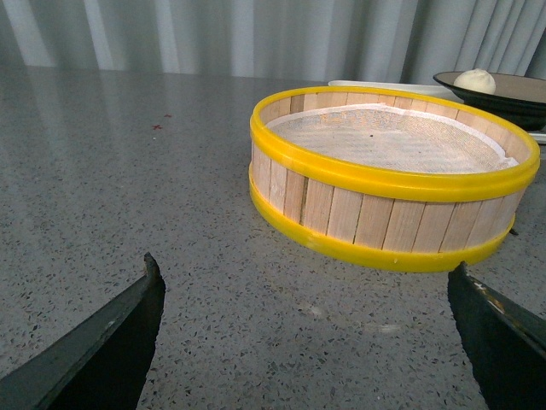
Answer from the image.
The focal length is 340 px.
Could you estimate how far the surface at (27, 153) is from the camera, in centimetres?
Roughly 34.5 cm from the viewpoint.
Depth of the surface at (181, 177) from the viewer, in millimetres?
Maybe 313 mm.
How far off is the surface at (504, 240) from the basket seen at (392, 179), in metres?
~0.131 m
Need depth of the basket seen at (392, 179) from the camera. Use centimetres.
That's 18.5 cm.
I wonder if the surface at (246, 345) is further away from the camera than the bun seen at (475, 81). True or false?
false
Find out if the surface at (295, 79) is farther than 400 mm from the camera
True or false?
true
